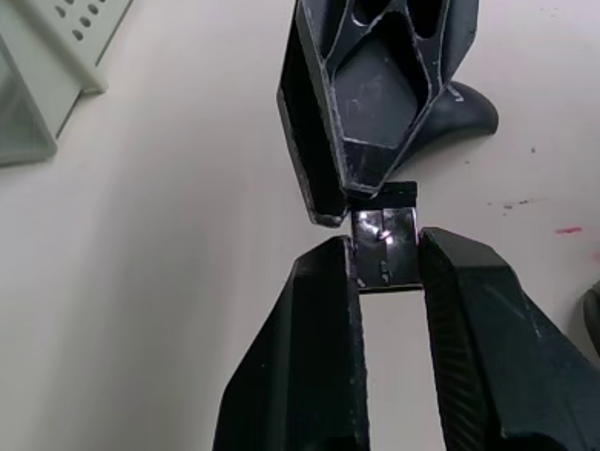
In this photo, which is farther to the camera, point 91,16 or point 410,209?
point 91,16

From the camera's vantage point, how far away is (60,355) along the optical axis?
310 mm

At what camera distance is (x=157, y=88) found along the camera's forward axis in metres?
0.446

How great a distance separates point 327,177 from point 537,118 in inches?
10.58

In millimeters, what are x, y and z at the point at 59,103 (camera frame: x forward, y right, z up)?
(432, -171, 87)

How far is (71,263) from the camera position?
35.2 centimetres

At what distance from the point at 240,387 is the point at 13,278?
328 mm

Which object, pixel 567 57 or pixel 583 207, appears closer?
pixel 583 207

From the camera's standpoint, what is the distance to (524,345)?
0.068 m

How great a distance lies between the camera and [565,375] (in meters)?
0.064

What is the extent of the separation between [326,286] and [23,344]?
0.933ft

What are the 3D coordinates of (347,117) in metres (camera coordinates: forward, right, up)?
(0.089, 0.007, 0.016)

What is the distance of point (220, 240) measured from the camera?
33.2 cm

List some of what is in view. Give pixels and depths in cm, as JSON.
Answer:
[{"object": "receiver", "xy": [387, 241], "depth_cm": 9.5}]

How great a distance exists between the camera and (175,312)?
1.009ft

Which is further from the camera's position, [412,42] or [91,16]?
[91,16]

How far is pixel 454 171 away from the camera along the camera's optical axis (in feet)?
1.040
